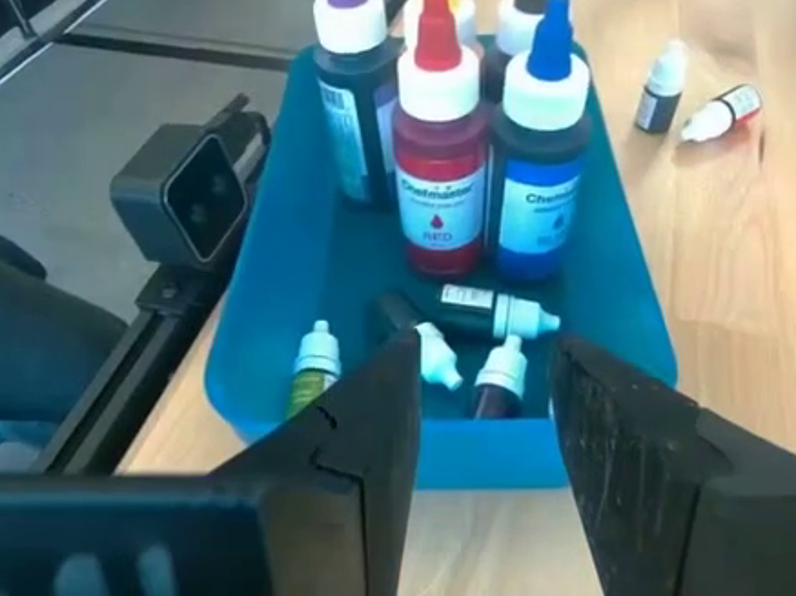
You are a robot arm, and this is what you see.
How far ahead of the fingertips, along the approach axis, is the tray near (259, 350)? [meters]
Approximately 0.069 meters.
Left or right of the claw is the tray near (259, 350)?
From what I can see, left.
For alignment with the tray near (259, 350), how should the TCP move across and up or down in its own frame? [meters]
It's 0.065 meters left and 0.036 meters down.
